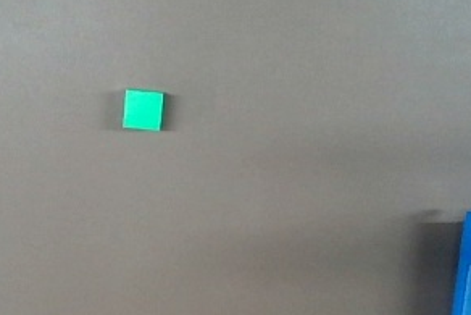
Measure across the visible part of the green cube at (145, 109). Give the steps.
Actual size ≈ 3.8 cm
Edges: (122, 108), (162, 111)
Apparent size = sqrt((162 - 122)^2 + (111 - 108)^2) = 40 px
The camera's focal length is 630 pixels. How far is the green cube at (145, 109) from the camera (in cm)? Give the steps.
Depth = focal length * actual size / apparent size = 630 * 3.8 / 40 = 59.9 cm
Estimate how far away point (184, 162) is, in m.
0.622
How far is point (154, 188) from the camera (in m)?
0.630
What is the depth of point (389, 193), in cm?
61.9
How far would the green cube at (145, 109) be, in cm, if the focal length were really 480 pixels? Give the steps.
Depth = focal length * actual size / apparent size = 480 * 3.8 / 40 = 45.6 cm
